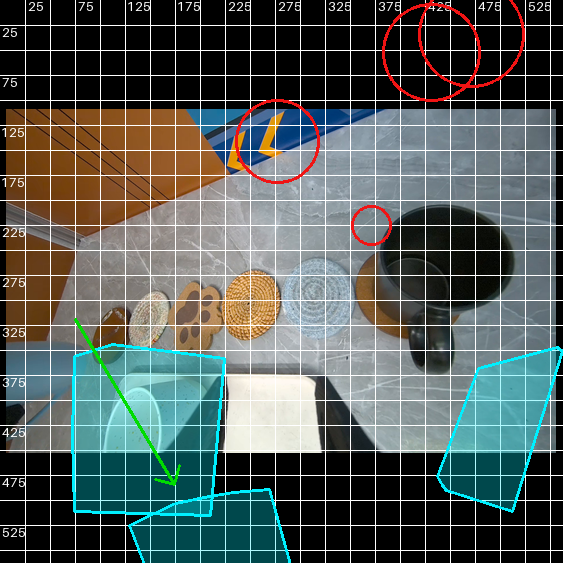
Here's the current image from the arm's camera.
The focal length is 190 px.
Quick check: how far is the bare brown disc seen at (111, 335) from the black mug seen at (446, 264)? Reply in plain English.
About 0.581m, straight-line.
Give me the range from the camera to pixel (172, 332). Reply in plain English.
Close to 0.364m.
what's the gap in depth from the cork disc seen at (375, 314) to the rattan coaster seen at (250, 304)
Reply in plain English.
0.077m, approximately.
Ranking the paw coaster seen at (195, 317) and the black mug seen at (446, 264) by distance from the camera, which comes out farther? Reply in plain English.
The paw coaster, by depth.
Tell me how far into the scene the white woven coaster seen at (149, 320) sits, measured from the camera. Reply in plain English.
Roughly 0.387m from the viewpoint.
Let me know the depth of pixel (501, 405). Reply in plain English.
About 0.183m.
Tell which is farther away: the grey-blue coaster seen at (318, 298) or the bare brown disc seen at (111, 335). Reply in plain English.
It's the bare brown disc.
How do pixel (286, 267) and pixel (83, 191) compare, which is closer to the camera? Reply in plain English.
Looks like pixel (286, 267).
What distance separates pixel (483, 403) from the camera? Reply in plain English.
About 0.187m from the camera.
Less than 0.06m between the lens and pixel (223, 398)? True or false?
false
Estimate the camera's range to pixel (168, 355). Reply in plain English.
That's 0.350m.
